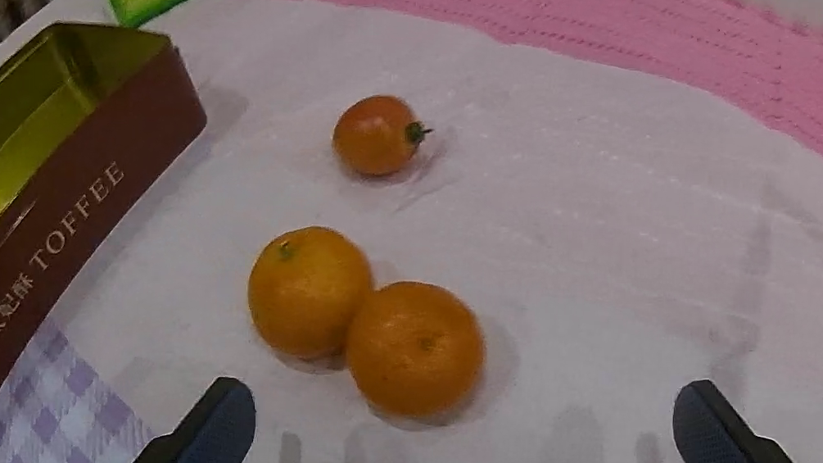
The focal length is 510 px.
Q1. Which vertical rule-of-thirds line is the tin at x=76, y=206 nearer to: right or left? Answer in JSON.
A1. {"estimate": "left"}

Q2. Stitching this image onto the left end of a panorama, would the tin at x=76, y=206 sit nearer the stitch line than the far edge? Answer in JSON.
A2. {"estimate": "no"}

